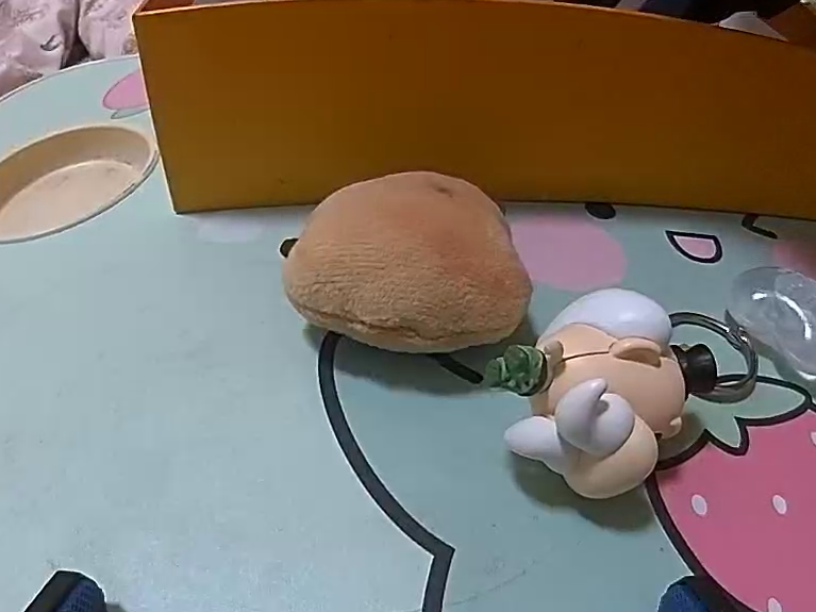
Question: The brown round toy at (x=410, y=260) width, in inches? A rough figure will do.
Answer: I'd say 2 inches.

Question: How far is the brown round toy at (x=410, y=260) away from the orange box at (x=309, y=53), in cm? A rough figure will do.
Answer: Around 7 centimeters, point to point.

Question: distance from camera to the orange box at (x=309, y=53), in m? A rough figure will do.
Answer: About 0.16 meters from the camera.

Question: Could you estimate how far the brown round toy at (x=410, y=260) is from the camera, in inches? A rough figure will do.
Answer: Close to 5 inches.

